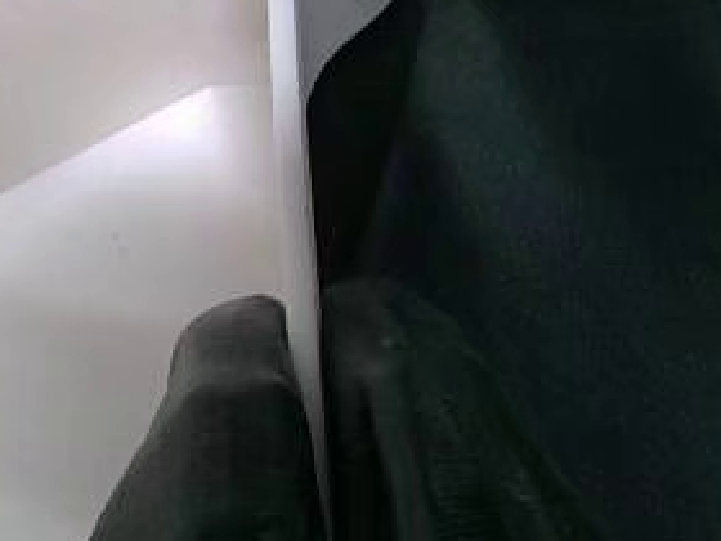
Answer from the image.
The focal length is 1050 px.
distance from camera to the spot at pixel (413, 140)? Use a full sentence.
In this image, the depth of the spot at pixel (413, 140) is roughly 13.8 cm.
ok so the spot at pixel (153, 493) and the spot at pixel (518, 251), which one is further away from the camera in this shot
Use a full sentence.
Of the two, the spot at pixel (153, 493) and the spot at pixel (518, 251), the farther is the spot at pixel (518, 251).
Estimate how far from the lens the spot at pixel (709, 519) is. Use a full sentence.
The estimated depth of the spot at pixel (709, 519) from the camera is 11.2 cm.
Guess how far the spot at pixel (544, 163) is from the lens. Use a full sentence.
The z-distance from the camera to the spot at pixel (544, 163) is 13.3 cm.
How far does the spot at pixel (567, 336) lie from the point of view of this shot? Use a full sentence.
The spot at pixel (567, 336) lies at roughly 12.3 cm from the camera.
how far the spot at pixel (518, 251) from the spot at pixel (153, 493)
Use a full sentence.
A straight line from the spot at pixel (518, 251) to the spot at pixel (153, 493) would be 7.2 cm long.
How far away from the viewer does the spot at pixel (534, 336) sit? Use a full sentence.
The distance between the camera and the spot at pixel (534, 336) comes out to 12.3 cm.
